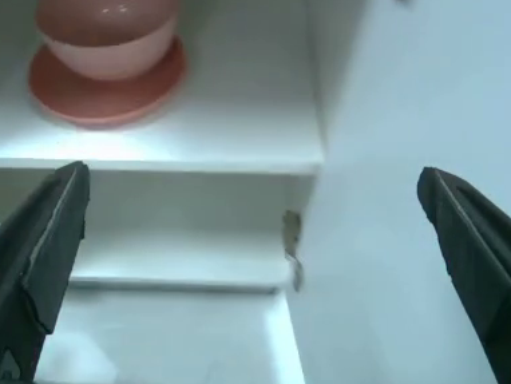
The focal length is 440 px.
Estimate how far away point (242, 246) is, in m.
0.675
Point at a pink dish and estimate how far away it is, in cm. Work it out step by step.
Pixel: (96, 103)
Endpoints: (31, 89), (181, 80)
Size in the image = sqrt((181 - 31)^2 + (89 - 80)^2) = 150 px
Actual size ≈ 15.7 cm
Depth = focal length * actual size / size in the image = 440 * 15.7 / 150 = 46.1 cm
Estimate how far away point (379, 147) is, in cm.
30.6
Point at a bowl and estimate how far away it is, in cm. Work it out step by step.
Pixel: (109, 10)
Endpoints: (38, 24), (175, 24)
Size in the image = 175 - 38 = 137 px
Actual size ≈ 14.1 cm
Depth = focal length * actual size / size in the image = 440 * 14.1 / 137 = 45.3 cm
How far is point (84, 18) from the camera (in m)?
0.492
